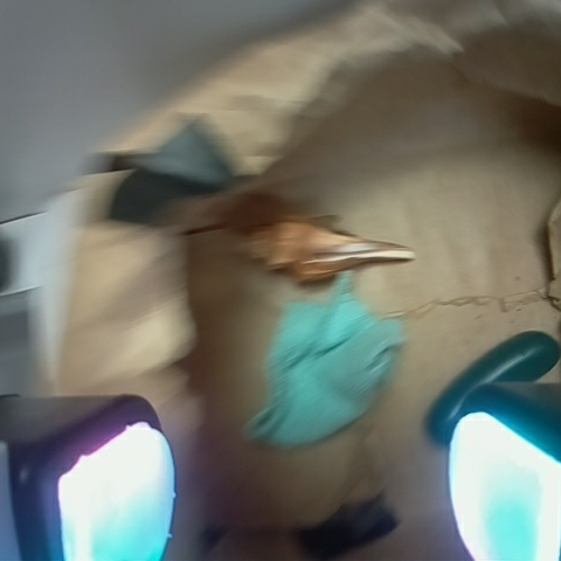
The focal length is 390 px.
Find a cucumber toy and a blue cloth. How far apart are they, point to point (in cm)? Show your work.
Cucumber toy: at (531, 353), depth: about 17.2 cm
Blue cloth: at (331, 359), depth: about 17.4 cm
Difference across the image: about 9.2 cm
Depth difference = 17.4 - 17.2 = 0.2 cm
Straight-line distance = sqrt(difference across the image^2 + depth difference^2) = sqrt(9.2^2 + 0.2^2) = 9.2 cm
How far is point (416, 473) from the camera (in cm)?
18.6
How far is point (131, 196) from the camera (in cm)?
10.0
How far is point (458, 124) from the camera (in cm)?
18.7
